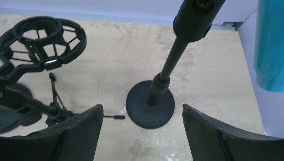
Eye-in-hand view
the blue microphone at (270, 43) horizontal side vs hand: Right
